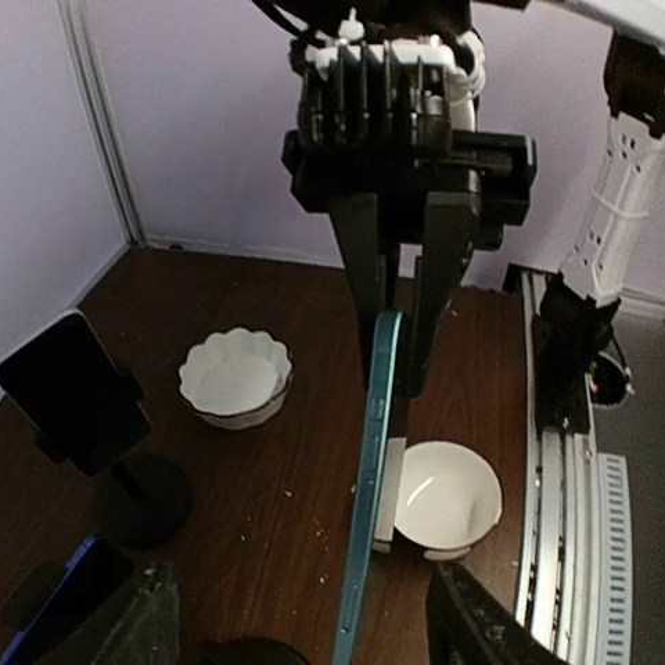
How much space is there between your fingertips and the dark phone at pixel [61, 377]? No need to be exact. 0.25 m away.
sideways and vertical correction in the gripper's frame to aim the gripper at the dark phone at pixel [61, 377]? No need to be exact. Go 0.16 m to the left and 0.05 m down.
